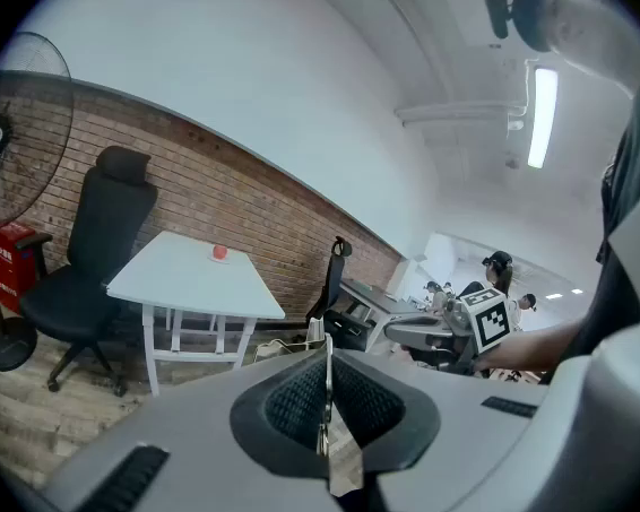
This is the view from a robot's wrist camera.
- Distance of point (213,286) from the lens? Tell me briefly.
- Roughly 2.0 feet.
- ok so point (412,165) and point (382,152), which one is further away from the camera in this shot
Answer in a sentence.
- Point (412,165) is the more distant one.
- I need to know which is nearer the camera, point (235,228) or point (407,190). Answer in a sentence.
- Point (235,228) is closer.
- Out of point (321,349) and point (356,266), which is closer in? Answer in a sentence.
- It looks like point (321,349) is nearer.
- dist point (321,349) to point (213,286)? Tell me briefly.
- About 2.2 feet, straight-line.
